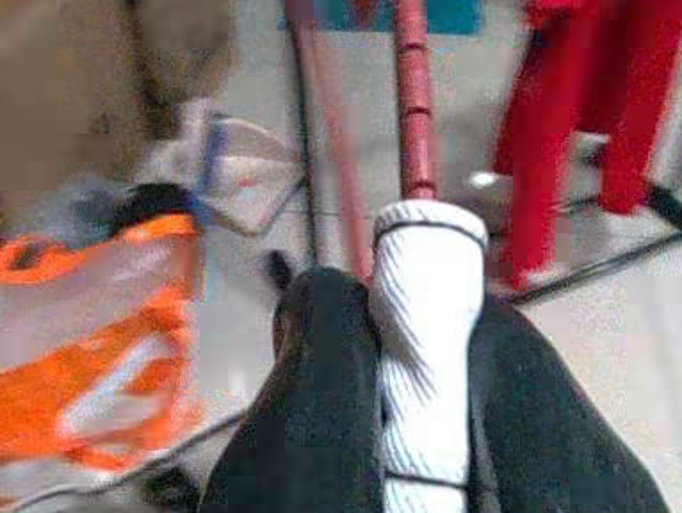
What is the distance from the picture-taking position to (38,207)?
39.36 inches

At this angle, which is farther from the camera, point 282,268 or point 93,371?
point 282,268

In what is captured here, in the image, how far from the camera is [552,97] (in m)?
0.831

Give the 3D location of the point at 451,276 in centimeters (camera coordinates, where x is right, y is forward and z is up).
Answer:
(1.2, 7.6, -0.2)

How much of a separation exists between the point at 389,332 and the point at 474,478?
1.7cm

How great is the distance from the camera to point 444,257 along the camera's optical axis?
77 millimetres

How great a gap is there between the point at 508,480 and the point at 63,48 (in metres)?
1.088

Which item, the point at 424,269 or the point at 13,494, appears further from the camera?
the point at 13,494

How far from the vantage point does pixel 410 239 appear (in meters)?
0.078

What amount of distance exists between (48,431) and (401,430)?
28.12 inches

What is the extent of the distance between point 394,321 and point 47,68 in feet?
3.396

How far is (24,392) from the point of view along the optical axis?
26.50 inches

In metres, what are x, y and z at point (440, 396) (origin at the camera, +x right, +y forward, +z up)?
(0.010, 0.071, -0.014)

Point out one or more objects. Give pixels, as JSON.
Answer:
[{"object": "hanger", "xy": [426, 337]}]

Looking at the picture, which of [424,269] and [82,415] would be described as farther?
[82,415]

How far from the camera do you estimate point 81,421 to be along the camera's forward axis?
2.376 ft

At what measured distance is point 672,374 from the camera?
983mm

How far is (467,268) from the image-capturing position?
7.8cm
